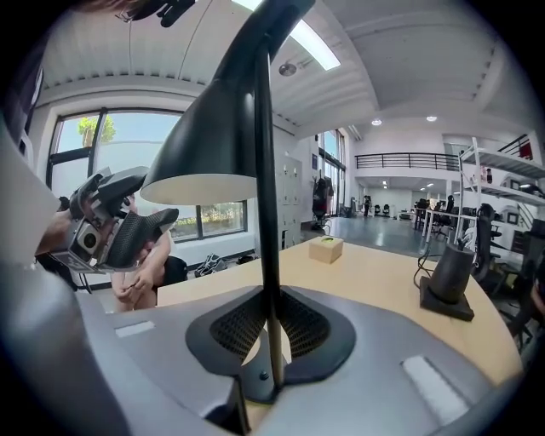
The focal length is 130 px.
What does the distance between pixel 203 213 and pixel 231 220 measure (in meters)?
0.55

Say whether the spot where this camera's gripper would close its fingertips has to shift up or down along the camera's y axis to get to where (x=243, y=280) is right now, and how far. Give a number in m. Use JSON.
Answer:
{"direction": "down", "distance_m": 0.155}

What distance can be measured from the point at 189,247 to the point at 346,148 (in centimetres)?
672.8

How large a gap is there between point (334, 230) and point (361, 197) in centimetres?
374.3

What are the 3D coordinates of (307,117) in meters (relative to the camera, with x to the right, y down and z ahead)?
(0.768, -2.267, 2.309)

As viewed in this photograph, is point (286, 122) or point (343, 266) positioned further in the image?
point (286, 122)

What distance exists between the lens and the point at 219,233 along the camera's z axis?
7.601 feet

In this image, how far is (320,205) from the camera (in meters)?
2.89

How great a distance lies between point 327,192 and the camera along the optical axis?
2.90 meters

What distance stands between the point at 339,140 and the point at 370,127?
1.68 metres

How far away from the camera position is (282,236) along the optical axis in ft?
7.56

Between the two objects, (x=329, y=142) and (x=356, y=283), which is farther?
(x=329, y=142)

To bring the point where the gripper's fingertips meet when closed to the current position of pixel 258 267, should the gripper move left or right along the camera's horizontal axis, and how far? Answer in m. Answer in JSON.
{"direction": "left", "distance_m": 0.052}

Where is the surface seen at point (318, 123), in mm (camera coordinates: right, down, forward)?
(1007, -2150, 2309)

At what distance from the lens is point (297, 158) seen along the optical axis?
2.99 meters

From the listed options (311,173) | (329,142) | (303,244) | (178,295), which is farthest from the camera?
(329,142)

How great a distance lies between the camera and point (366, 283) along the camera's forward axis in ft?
1.21

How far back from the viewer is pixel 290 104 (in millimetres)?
1904

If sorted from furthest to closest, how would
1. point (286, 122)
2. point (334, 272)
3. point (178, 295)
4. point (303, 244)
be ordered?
point (286, 122)
point (303, 244)
point (334, 272)
point (178, 295)

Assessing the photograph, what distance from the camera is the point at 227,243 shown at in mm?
2114

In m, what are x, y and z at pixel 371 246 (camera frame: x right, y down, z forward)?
(1.980, 0.498, 2.178)

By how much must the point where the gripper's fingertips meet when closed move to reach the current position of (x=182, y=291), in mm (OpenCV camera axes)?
(-281, 171, 226)

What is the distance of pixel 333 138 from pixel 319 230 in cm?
431.3

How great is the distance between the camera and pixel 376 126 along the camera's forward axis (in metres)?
3.96

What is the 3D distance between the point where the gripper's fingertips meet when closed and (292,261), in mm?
498

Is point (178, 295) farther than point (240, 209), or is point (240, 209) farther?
point (240, 209)

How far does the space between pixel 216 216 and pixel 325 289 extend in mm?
2249
